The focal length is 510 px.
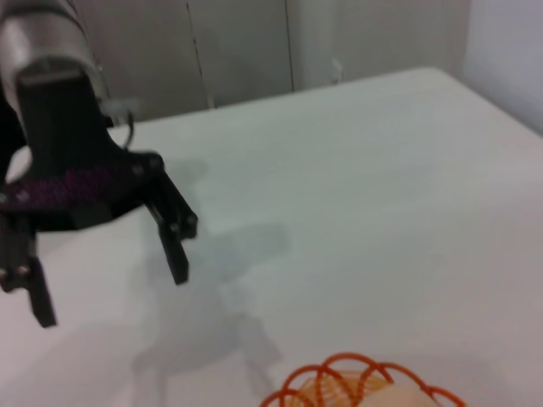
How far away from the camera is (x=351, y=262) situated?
0.453 metres

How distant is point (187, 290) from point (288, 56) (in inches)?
63.42

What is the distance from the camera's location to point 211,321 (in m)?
0.408

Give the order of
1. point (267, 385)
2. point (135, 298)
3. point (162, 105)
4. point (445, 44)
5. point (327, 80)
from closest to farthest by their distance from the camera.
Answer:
point (267, 385) < point (135, 298) < point (445, 44) < point (327, 80) < point (162, 105)

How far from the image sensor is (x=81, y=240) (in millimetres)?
500

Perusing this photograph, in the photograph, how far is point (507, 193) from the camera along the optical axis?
51.9cm

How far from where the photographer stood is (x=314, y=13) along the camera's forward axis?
1.485 m

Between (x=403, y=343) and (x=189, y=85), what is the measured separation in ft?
5.522

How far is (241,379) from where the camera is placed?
1.197ft

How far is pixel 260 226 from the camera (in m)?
0.500

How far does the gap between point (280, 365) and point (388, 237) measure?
16.8cm

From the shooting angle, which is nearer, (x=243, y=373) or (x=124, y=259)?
(x=243, y=373)

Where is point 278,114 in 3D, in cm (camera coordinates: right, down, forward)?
(0.2, -12.1, 68.6)

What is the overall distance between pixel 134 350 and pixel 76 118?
0.618 ft

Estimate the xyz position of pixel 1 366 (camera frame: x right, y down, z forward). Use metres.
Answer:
(-0.206, 0.121, 0.386)

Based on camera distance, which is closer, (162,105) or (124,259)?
(124,259)

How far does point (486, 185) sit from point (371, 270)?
0.177 meters

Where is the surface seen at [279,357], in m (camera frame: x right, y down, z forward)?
(0.002, 0.112, 0.378)

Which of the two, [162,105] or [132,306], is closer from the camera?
[132,306]

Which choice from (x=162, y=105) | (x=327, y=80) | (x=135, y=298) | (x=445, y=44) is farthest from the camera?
(x=162, y=105)

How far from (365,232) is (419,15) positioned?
55.8 centimetres

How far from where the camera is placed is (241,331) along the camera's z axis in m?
0.399

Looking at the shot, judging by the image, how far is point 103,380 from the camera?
1.219ft
